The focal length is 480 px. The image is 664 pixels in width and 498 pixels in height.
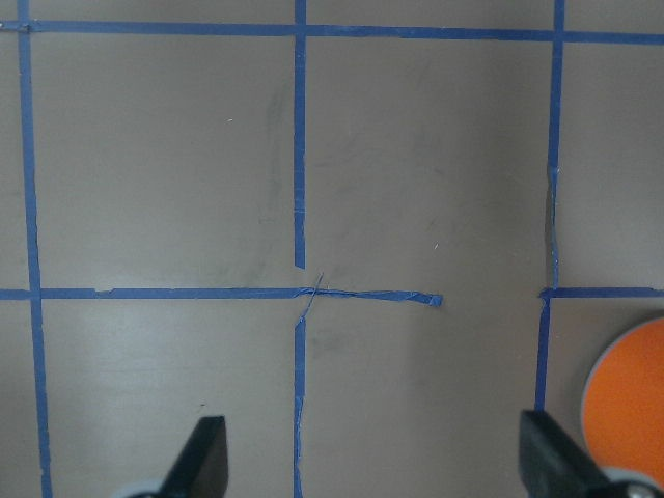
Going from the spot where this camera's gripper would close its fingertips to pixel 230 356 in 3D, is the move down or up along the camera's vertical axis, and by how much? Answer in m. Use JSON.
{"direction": "down", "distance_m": 0.043}

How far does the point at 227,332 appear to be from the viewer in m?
0.455

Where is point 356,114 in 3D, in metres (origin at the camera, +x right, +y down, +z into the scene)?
(0.021, -0.124, 0.438)

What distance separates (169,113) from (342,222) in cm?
18.4

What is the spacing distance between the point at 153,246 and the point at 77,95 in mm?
148

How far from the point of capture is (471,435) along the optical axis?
476 millimetres

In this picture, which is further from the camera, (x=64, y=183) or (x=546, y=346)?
(x=546, y=346)

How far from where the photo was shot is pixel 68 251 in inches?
17.36

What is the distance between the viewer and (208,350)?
1.496 feet

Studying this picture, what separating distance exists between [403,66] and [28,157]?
0.346m

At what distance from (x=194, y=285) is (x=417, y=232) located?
21.4cm

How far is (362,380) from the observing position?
1.527 ft

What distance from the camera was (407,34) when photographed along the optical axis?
0.432 meters

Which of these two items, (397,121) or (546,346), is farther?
(546,346)

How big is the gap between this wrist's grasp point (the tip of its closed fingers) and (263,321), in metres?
0.305

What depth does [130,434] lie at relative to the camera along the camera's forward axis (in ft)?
1.515

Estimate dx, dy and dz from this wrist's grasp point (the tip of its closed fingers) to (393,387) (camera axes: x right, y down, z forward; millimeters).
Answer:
(46, 75, 307)

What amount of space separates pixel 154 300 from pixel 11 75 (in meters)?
0.234

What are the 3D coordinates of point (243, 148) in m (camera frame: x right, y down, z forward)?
(-0.082, -0.092, 0.437)

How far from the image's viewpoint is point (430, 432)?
1.555 feet

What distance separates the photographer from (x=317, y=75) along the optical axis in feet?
1.420

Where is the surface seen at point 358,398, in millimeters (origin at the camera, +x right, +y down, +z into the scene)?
(24, 144, 467)

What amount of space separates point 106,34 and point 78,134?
0.091m

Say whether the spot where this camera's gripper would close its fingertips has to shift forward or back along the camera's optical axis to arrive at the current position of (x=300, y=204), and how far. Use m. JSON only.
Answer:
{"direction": "forward", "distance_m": 0.284}
